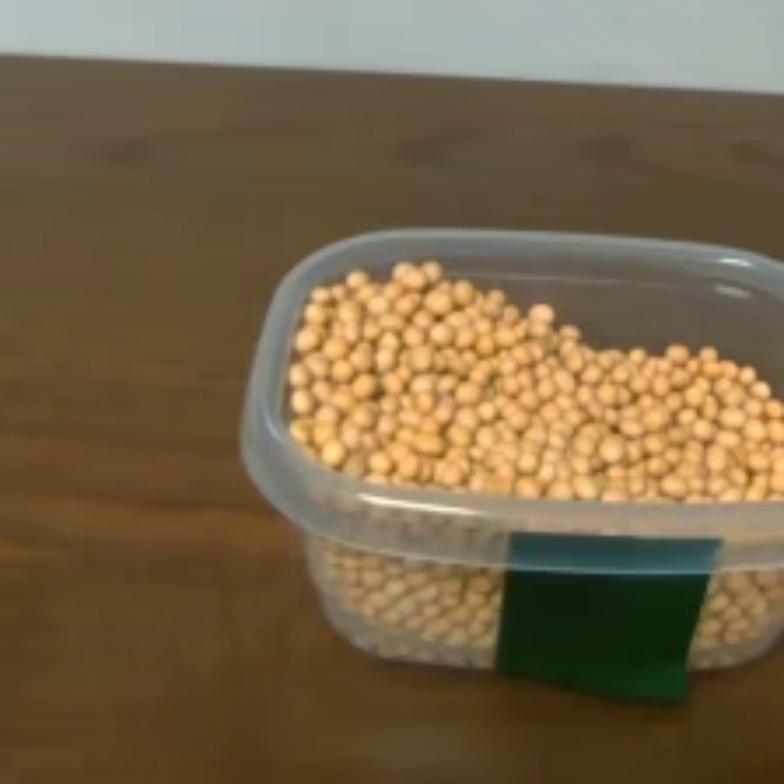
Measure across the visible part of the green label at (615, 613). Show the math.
Actual size ≈ 4.5 cm
Opposite edges: (506, 600), (694, 623)
Size in the image = √((694 - 506)² + (623 - 600)²) = 189 px
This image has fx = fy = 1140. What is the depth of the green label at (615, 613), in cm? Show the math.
Depth = focal length · actual size / size in the image = 1140 · 4.5 / 189 = 27.1 cm
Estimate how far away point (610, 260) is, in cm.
33.7
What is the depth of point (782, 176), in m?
0.549
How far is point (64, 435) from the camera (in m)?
0.357
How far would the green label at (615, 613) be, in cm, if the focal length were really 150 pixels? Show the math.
Depth = focal length · actual size / size in the image = 150 · 4.5 / 189 = 3.6 cm
